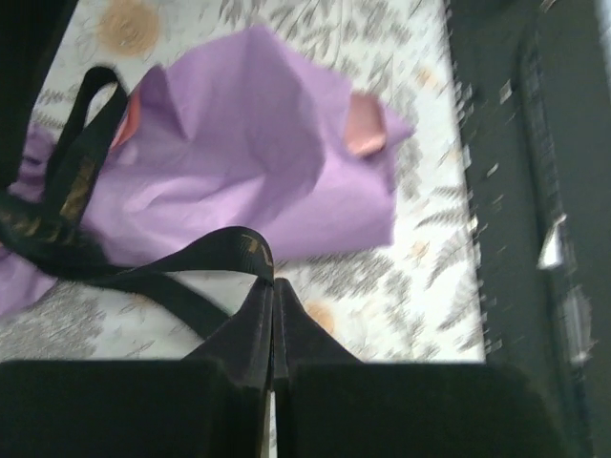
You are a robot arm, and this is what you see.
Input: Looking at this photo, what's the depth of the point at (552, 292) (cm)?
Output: approx. 29.3 cm
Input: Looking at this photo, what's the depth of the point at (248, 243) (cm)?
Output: approx. 14.3 cm
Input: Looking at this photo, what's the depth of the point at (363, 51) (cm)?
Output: approx. 30.3 cm
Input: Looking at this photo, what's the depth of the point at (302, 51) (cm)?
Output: approx. 29.8 cm
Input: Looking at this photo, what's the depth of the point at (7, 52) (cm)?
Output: approx. 11.4 cm
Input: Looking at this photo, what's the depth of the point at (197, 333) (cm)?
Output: approx. 26.6 cm
